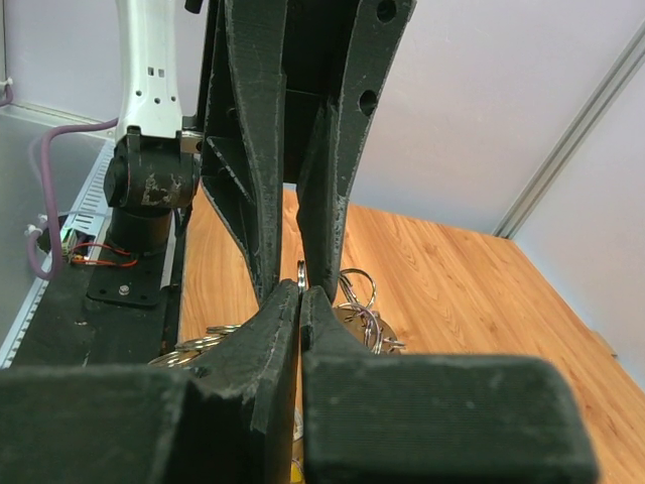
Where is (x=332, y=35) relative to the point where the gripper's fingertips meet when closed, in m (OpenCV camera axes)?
(0.011, -0.097, 0.018)

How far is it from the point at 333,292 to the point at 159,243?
15.56 inches

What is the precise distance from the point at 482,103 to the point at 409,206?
0.245 m

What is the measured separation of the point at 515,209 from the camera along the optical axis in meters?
0.974

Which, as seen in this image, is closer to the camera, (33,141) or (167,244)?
(167,244)

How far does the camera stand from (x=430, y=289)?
0.682 metres

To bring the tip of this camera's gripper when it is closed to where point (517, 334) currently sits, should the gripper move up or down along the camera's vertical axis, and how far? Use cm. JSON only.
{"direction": "down", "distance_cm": 12.6}

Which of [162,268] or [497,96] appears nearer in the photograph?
[162,268]

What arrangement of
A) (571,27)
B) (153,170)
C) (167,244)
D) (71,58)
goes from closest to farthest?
(153,170) → (167,244) → (71,58) → (571,27)

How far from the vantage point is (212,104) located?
0.172 metres

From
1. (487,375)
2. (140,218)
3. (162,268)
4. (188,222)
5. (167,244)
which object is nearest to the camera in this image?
(487,375)

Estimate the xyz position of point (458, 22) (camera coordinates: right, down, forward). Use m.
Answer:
(0.226, -0.366, 0.716)

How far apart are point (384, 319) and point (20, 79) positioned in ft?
2.148

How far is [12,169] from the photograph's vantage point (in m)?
0.546

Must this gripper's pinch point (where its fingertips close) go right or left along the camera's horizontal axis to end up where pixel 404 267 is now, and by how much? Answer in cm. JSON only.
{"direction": "right", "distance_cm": 14.1}

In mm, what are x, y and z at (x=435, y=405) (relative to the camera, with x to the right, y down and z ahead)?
(8, 12, 32)

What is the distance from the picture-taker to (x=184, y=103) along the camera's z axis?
72.7cm

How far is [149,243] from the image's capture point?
490 millimetres

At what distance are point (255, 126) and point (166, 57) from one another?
35.0cm

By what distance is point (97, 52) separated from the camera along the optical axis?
651 millimetres

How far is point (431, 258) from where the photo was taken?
764mm

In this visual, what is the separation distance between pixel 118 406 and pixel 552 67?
94.1 cm

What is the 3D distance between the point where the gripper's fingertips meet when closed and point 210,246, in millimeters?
445

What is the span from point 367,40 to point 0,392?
0.509 feet

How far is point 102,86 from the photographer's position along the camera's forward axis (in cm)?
68.0

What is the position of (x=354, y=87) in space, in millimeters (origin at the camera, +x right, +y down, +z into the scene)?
(12, -58, 160)
